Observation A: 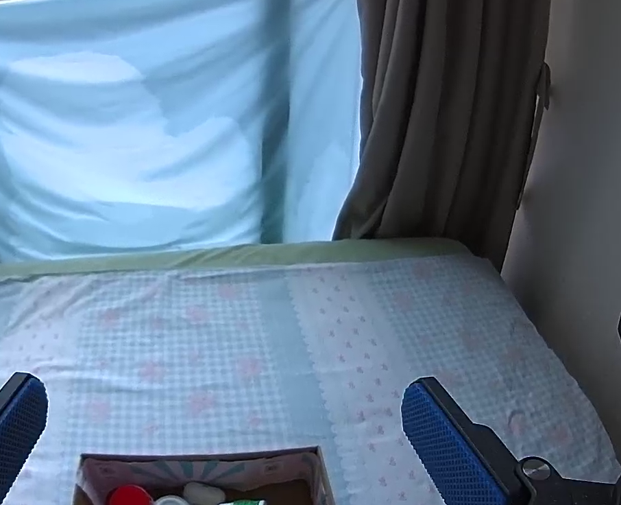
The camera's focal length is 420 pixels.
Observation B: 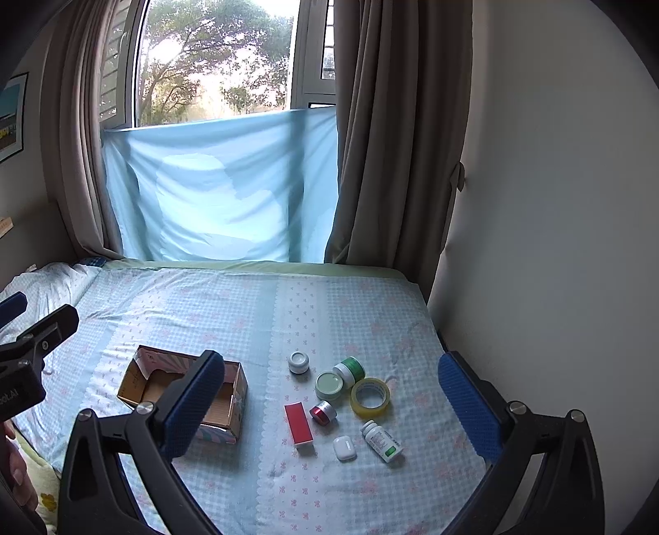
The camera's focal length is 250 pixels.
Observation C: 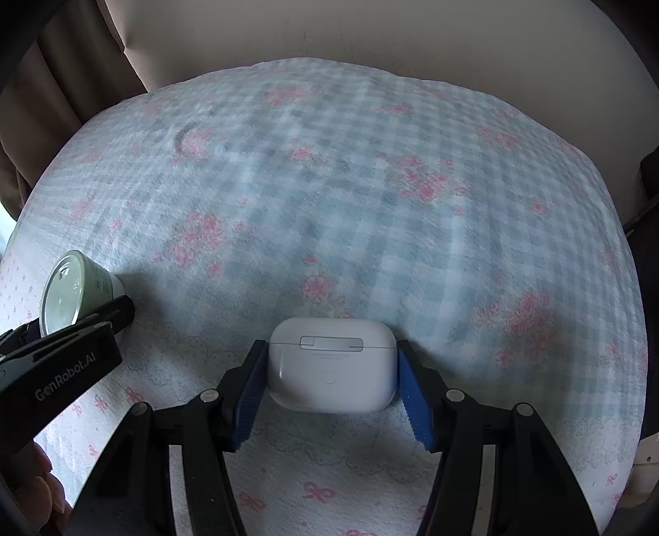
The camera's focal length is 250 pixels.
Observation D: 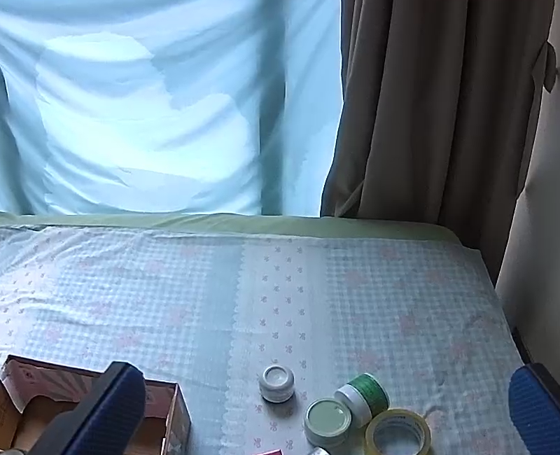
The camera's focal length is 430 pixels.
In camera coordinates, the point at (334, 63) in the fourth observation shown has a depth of 106.3 centimeters.
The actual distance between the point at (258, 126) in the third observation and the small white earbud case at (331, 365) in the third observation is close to 19.1 centimeters.
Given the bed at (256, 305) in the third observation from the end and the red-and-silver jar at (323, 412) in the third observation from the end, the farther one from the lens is the bed.
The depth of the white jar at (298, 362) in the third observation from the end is 64.4 centimeters.
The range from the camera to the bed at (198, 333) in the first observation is 75.8 centimeters.
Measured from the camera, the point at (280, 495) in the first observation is 52.5 centimeters away.
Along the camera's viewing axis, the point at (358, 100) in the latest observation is 90.4 centimeters out.
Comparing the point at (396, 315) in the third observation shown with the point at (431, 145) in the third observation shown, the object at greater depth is the point at (431, 145) in the third observation shown.
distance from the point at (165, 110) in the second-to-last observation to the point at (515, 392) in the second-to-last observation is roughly 42.3 centimeters
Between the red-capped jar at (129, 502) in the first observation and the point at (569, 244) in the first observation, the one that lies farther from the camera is the point at (569, 244) in the first observation.
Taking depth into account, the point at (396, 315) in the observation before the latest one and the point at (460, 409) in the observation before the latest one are 6.2 centimeters apart.
